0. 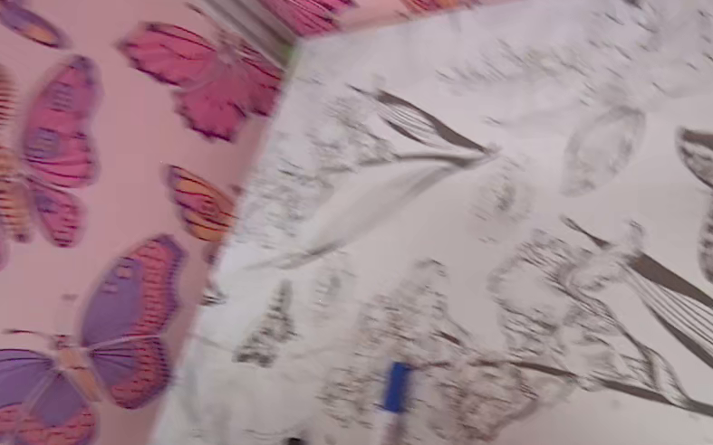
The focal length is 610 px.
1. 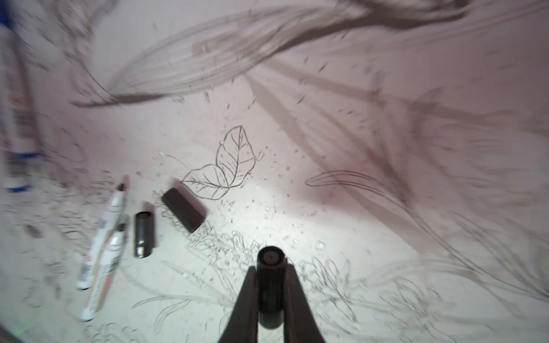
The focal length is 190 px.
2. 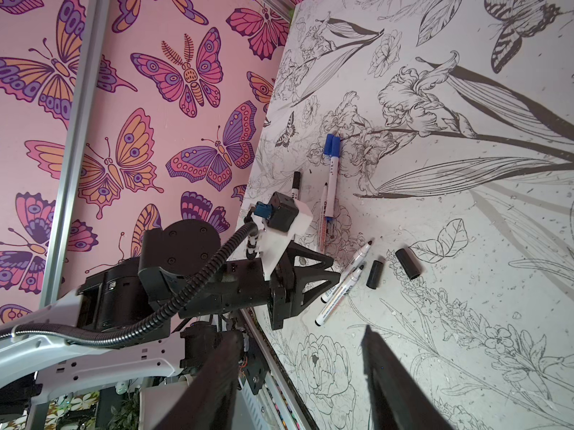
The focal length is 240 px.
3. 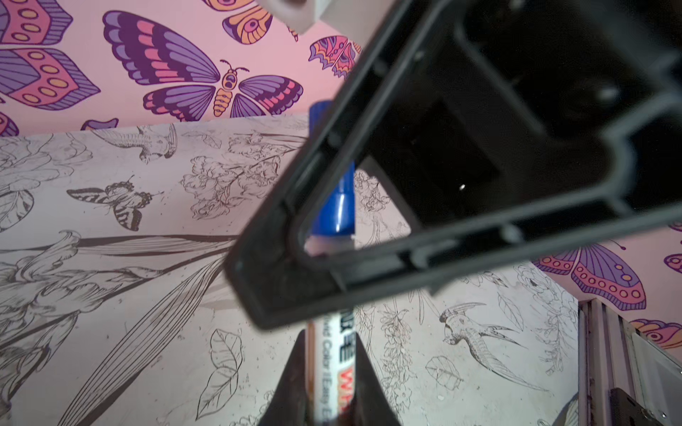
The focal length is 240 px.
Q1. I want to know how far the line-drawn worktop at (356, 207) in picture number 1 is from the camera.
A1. 12.3 centimetres

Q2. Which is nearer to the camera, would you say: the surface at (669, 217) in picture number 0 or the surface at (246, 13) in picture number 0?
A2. the surface at (669, 217) in picture number 0

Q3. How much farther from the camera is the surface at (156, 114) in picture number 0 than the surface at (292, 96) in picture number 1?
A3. 62.3 centimetres

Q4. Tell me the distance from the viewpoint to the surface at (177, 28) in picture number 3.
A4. 37.3 centimetres

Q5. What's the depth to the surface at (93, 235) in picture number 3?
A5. 26.4 centimetres

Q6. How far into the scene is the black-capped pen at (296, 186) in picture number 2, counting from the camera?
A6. 49.4 centimetres

